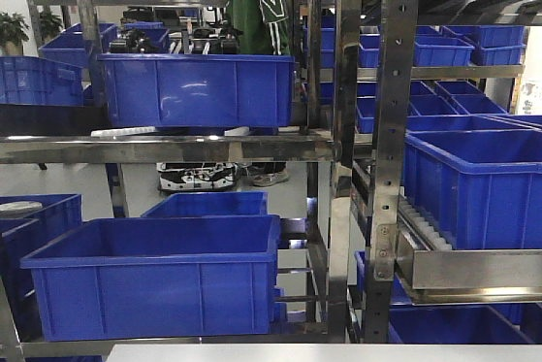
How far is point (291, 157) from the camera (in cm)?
83.3
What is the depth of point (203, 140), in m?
0.82
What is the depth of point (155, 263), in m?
0.91
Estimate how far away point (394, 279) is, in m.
0.96
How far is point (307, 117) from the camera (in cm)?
154.5
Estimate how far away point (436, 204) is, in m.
0.98
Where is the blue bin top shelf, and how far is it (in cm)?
(142, 89), 118.7 cm
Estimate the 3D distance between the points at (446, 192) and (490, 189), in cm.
11.6
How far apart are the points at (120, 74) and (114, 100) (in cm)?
6.6
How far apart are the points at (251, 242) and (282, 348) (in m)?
0.45
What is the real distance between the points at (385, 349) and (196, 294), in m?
0.38
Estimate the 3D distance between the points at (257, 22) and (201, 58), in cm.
213.3
